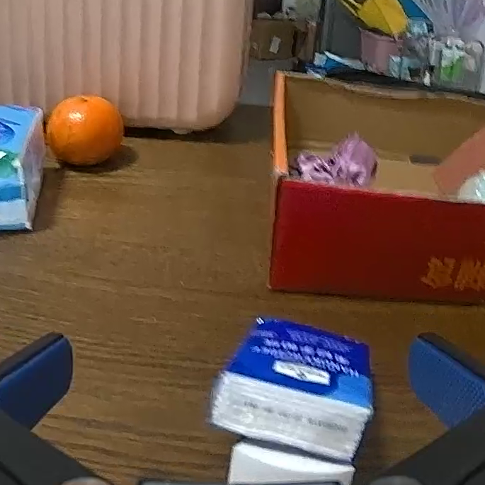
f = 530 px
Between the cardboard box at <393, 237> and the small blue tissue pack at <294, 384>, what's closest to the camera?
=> The small blue tissue pack.
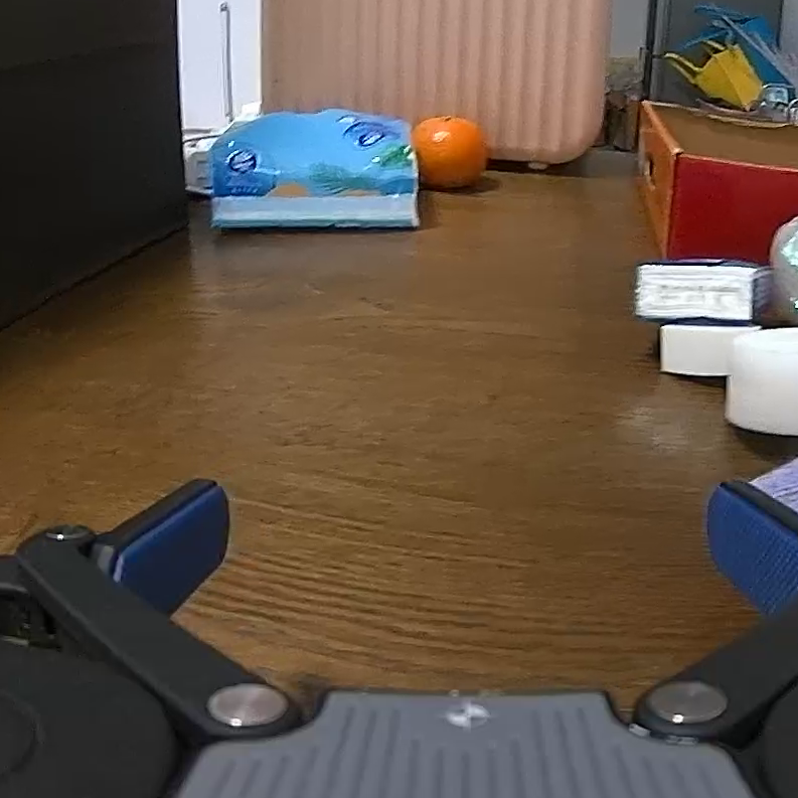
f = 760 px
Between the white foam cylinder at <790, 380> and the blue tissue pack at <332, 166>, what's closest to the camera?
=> The white foam cylinder.
